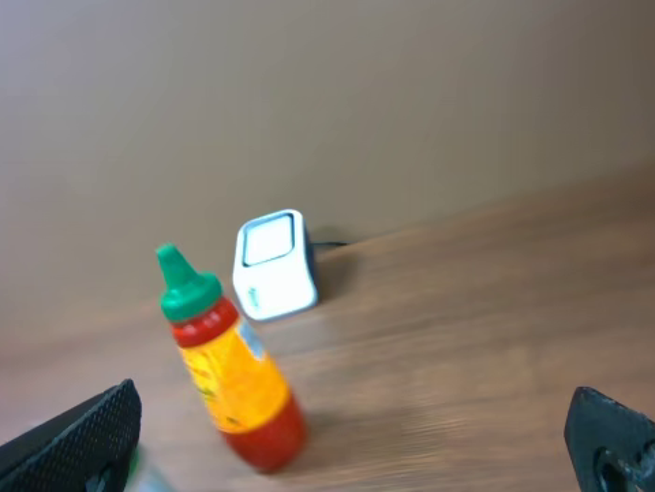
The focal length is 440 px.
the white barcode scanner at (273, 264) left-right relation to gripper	left
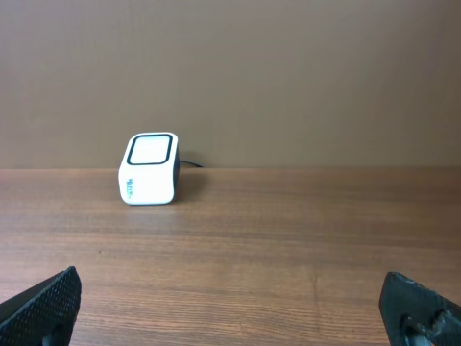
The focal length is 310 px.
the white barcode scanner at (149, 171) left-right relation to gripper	left
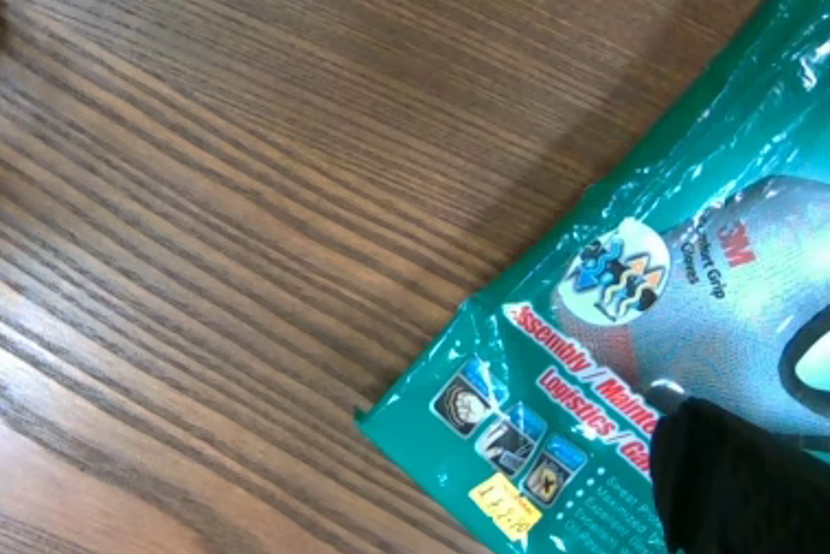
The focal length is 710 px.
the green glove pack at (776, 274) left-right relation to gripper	right
